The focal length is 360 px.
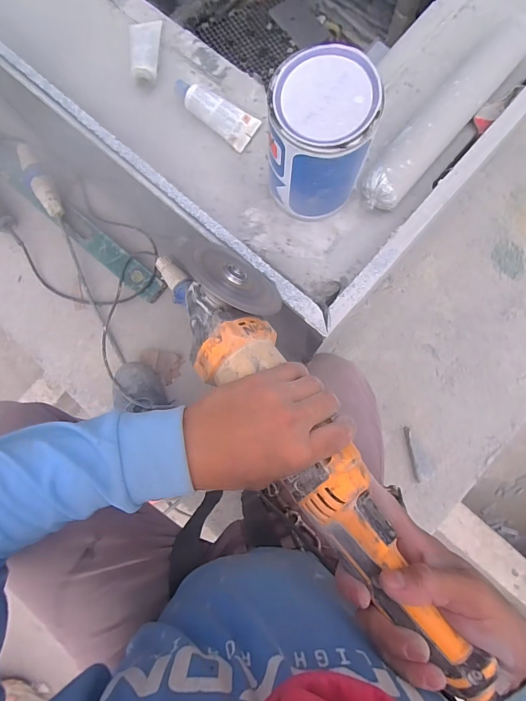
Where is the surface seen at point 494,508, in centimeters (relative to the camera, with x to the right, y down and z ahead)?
(93.8, 63.8, 145.7)

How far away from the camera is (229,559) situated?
1.294ft

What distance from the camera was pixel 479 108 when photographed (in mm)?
410

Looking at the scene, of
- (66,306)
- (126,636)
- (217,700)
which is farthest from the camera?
(66,306)

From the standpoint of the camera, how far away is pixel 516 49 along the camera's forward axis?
0.41 meters

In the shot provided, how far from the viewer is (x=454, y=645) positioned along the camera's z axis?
228mm

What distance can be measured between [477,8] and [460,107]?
18.8cm

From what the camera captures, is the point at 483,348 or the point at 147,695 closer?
the point at 147,695

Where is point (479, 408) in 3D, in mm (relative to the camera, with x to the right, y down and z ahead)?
(469, 125, 779)

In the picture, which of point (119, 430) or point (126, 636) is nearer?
point (119, 430)

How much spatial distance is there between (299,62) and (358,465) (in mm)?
348

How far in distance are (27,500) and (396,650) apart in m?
0.26

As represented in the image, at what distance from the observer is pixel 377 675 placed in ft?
0.76

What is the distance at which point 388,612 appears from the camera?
0.813 ft

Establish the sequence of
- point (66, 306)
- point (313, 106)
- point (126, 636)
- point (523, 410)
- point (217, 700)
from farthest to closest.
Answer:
point (66, 306)
point (523, 410)
point (126, 636)
point (313, 106)
point (217, 700)

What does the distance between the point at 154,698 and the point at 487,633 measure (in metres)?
0.20

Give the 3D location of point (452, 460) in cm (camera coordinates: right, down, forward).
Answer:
(40.2, 23.3, 76.5)

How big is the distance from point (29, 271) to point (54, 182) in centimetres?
22.2

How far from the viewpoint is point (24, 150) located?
869 millimetres

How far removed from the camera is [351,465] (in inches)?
10.55

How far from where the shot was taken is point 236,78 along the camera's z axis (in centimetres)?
46.1

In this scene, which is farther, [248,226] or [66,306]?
[66,306]

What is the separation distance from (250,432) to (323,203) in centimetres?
27.5
